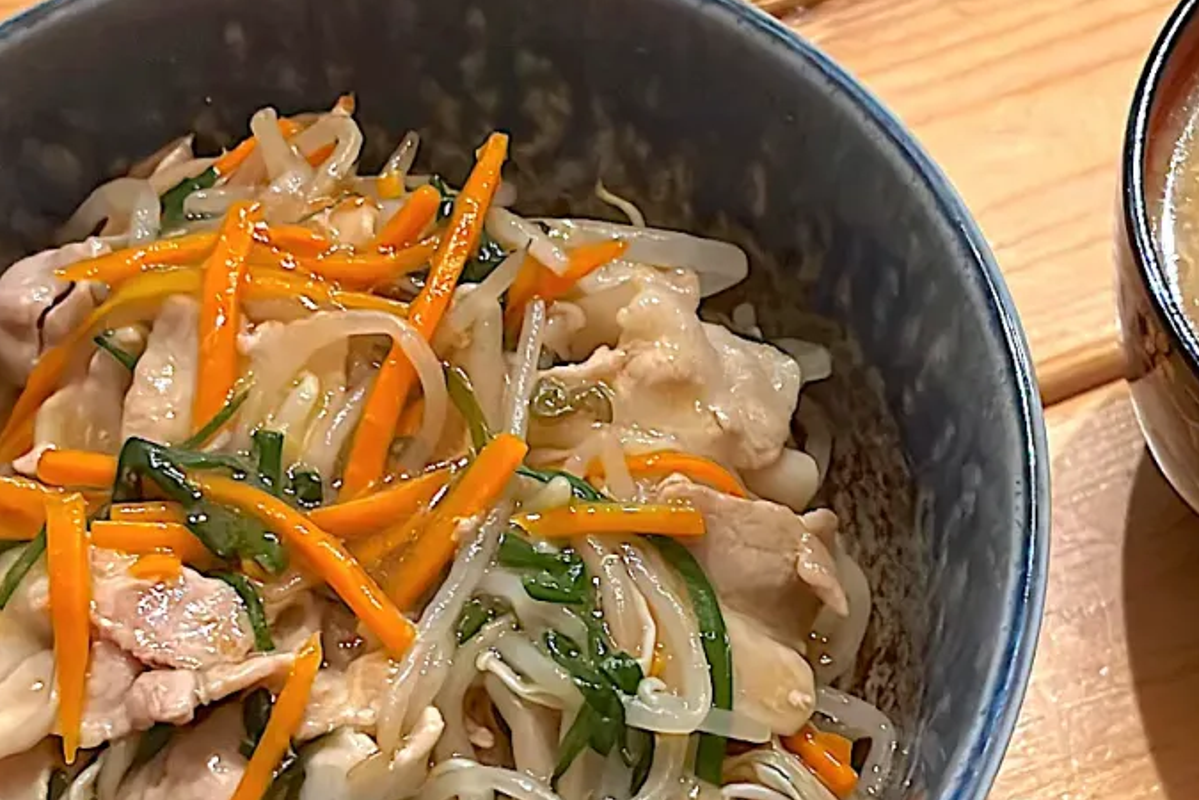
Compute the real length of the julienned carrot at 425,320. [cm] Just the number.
5.2
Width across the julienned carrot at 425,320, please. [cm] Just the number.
0.4
